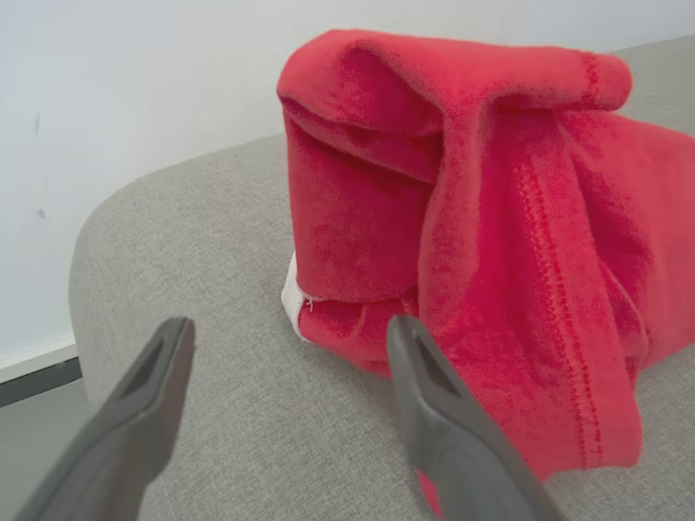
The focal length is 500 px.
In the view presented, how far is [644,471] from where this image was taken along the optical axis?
0.167m

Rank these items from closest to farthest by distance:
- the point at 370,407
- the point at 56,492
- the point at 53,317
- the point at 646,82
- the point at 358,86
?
the point at 56,492
the point at 358,86
the point at 370,407
the point at 646,82
the point at 53,317

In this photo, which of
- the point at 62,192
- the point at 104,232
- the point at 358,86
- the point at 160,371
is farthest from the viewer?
the point at 62,192

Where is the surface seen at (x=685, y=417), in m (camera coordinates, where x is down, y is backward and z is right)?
(0.059, -0.183, 0.127)

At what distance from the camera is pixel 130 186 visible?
1.254 feet

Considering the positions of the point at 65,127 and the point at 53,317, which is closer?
the point at 65,127

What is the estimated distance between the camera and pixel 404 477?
17.2 cm

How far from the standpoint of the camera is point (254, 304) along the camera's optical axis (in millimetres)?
248

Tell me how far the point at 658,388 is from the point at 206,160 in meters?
0.333

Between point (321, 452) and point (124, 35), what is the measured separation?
1.444 feet

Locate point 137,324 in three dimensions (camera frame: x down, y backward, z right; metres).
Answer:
(0.035, -0.264, -0.119)

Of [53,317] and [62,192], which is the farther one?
[53,317]

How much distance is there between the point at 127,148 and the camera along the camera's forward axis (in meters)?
0.506

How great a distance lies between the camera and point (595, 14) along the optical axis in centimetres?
69.8

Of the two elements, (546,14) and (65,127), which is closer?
(65,127)

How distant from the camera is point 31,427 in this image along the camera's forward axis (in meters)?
0.556

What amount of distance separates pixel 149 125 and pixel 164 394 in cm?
48.6

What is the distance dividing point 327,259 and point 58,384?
60.2 centimetres

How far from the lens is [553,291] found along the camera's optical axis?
12.3 centimetres

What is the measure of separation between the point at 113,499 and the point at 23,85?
49.5 cm

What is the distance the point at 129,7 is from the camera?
17.57 inches

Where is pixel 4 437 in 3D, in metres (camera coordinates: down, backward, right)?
(0.217, -0.542, -0.426)

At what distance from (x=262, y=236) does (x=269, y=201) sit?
1.45 inches
